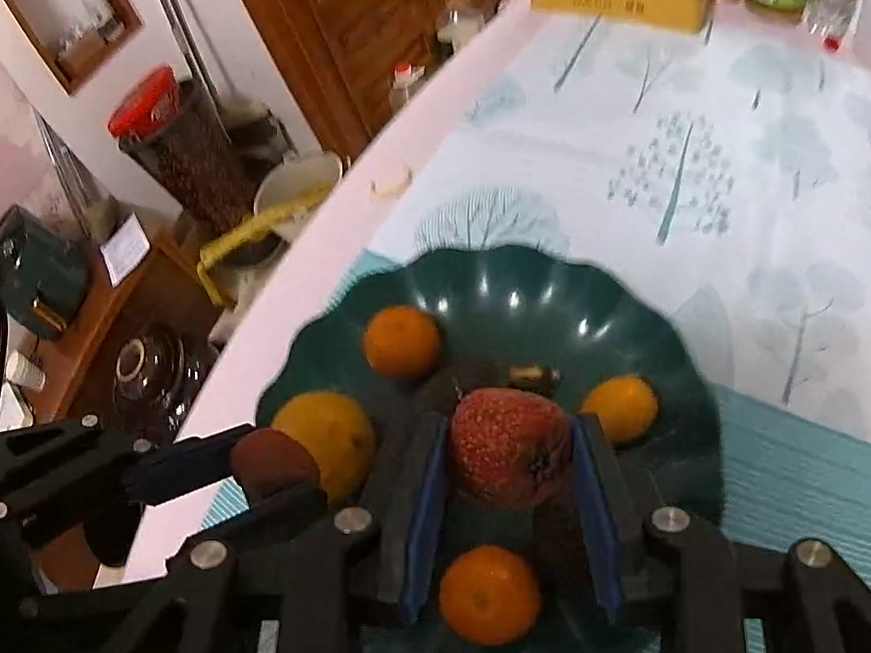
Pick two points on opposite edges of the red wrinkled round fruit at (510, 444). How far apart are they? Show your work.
Physical span ≈ 3.0 cm
Edges: (510, 388), (510, 509)
Span in the image = 509 - 388 = 121 px
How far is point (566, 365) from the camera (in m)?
0.249
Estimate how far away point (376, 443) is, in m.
0.225
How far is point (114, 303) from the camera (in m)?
0.851
